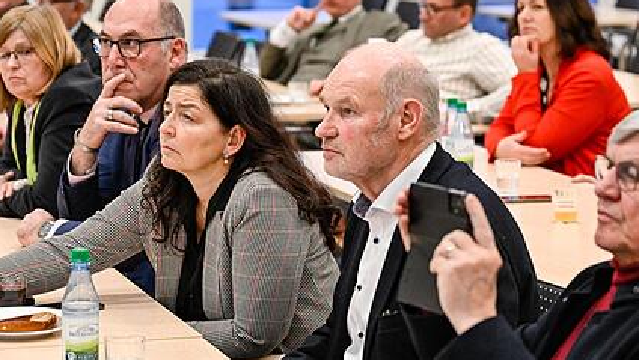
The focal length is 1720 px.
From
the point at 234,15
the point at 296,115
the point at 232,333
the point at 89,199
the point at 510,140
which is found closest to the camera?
the point at 232,333

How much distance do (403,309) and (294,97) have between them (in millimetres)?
5270

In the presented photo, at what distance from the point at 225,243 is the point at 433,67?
4.11m

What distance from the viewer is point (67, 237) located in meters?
4.00

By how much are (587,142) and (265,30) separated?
19.9ft

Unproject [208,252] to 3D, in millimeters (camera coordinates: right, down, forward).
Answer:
(-249, 163, 3892)

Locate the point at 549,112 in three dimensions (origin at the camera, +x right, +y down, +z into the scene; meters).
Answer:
(0.80, -0.24, 5.97)

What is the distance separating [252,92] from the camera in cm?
388

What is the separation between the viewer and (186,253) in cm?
400

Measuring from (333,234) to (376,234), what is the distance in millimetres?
519

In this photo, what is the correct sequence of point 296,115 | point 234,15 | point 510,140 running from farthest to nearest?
point 234,15 → point 296,115 → point 510,140

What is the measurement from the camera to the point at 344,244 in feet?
11.7

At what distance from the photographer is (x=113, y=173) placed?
15.7 ft

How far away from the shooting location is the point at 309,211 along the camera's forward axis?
3.79 m

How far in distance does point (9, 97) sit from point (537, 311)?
8.92 feet

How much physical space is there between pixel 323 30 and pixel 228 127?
508cm

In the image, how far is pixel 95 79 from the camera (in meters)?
5.21

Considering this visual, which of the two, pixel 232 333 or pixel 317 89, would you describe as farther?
pixel 317 89

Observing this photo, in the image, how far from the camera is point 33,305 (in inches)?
154

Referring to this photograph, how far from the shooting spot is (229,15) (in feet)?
38.3

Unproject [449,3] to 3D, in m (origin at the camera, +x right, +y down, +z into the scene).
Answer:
(0.60, -0.81, 7.87)

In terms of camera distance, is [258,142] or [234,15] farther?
[234,15]

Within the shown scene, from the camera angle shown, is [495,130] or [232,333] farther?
[495,130]
